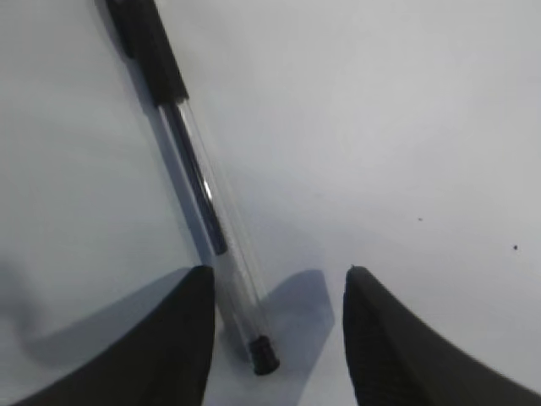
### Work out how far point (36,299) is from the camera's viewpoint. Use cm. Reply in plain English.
Point (36,299) lies at roughly 11.5 centimeters from the camera.

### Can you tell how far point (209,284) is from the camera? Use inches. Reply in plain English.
The distance from the camera to point (209,284) is 4.3 inches.

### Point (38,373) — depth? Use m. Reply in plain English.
Looking through the camera, point (38,373) is about 0.115 meters away.

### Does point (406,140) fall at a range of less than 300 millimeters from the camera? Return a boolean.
true

